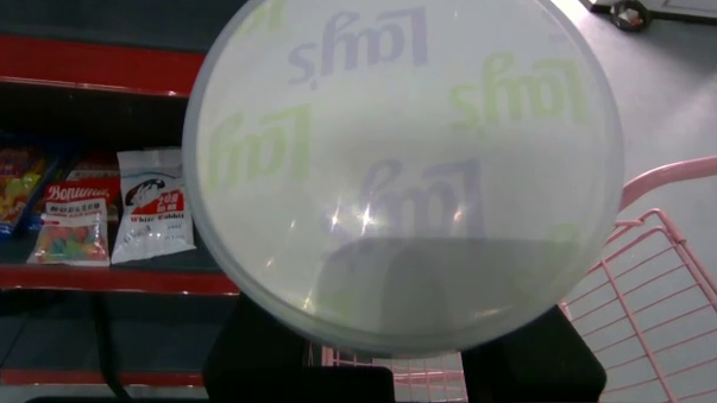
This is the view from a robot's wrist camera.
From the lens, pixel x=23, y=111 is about 28.8 inches away.
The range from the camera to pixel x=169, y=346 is 37.2 inches.
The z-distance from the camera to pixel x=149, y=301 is 39.3 inches.
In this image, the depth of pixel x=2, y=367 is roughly 34.9 inches.
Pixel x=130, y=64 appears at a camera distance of 13.6 inches.
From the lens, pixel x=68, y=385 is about 36.1 inches away.
